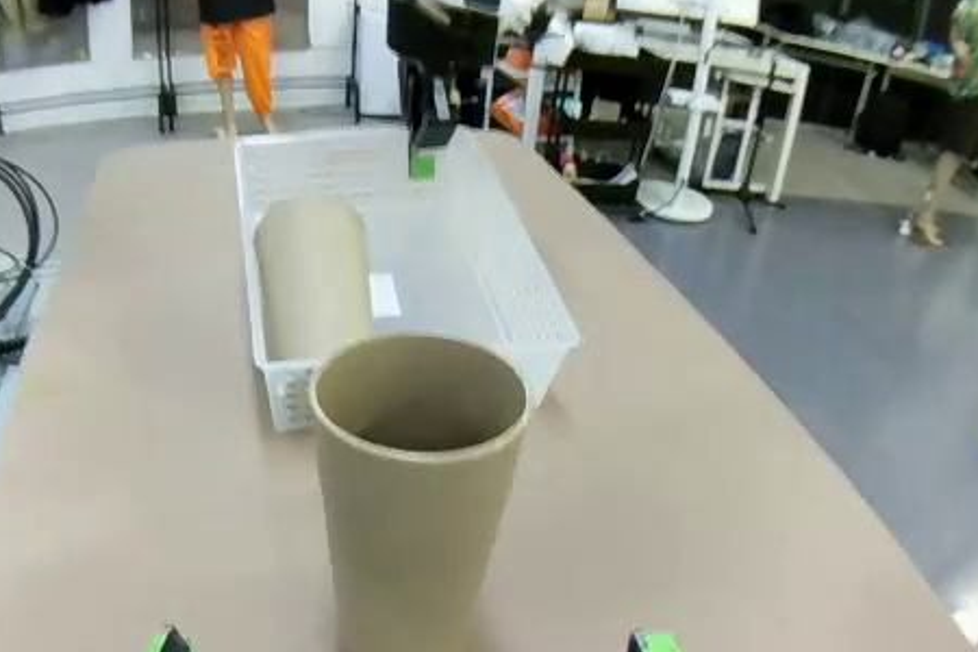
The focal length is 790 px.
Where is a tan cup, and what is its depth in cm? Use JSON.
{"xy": [420, 414], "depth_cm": 34.9}
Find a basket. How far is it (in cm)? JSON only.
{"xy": [459, 270], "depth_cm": 69.4}
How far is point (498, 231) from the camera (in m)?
0.616
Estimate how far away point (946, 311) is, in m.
2.734
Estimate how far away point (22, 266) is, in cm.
94.1
